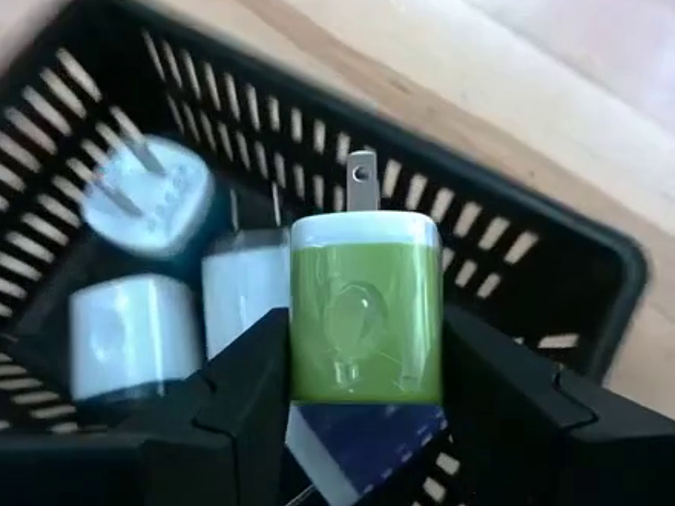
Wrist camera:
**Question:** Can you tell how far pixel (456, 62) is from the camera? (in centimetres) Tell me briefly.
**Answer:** The picture puts pixel (456, 62) at a depth of 18.2cm.

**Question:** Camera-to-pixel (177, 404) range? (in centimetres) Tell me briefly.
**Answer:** The camera sees pixel (177, 404) at a depth of 6.6cm.

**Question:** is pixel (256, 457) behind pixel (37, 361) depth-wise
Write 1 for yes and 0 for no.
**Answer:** 0

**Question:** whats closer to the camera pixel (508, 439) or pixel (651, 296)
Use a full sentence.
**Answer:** Looking at pixel (508, 439) and pixel (651, 296), the camera sits closer to pixel (508, 439).

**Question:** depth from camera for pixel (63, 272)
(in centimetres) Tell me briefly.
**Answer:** The camera sees pixel (63, 272) at a depth of 16.5cm.

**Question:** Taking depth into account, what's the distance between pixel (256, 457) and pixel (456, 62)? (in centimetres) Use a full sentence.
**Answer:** In the real scene, pixel (256, 457) and pixel (456, 62) are separated by 15.7cm, point to point.

